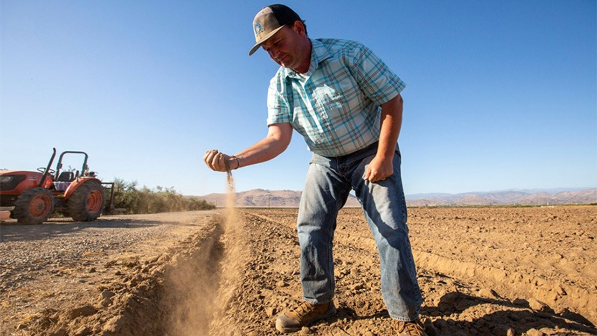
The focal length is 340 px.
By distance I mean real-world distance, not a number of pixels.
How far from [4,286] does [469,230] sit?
8.74m

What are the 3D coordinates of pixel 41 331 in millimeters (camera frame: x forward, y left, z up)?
(2176, 1639, -1041)

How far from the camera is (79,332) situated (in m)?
2.20

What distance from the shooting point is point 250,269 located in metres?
4.16

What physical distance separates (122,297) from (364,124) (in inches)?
96.1

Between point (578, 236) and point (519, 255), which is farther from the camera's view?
point (578, 236)

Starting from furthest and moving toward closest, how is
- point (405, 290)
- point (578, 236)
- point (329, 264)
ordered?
1. point (578, 236)
2. point (329, 264)
3. point (405, 290)

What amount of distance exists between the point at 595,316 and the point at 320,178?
113 inches

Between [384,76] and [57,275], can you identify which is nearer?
[384,76]

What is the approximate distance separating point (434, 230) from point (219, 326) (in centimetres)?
727

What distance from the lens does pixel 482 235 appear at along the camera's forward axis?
7.41 meters

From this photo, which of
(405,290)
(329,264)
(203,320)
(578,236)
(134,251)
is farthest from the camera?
(578,236)

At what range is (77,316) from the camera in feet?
8.00

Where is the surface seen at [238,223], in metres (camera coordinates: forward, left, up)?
(11.06, 1.96, -1.81)

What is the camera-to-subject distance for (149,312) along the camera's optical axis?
2.91 meters

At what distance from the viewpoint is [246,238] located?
6.83 m

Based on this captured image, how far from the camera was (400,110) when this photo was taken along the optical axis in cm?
205

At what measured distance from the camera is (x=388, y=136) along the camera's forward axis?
2014mm

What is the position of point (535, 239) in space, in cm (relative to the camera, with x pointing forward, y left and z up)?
(639, -445, -134)

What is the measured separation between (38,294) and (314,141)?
8.66 feet

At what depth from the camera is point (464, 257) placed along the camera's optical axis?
5.30 m

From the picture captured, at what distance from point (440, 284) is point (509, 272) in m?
1.59
